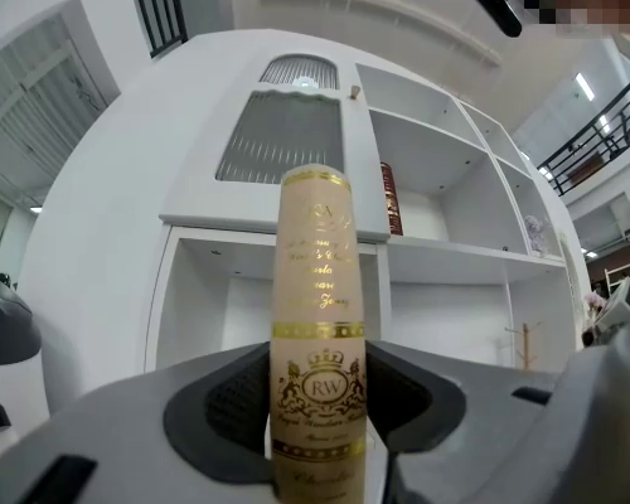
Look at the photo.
The range from the camera to the spot at pixel (292, 117) is 30.0 cm.
From where the picture was taken, the spot at pixel (464, 277) is about 43.2 cm away.
The camera sees the spot at pixel (175, 149) at a depth of 54.0 cm.
The spot at pixel (238, 279) has a depth from the camera of 43.7 cm.
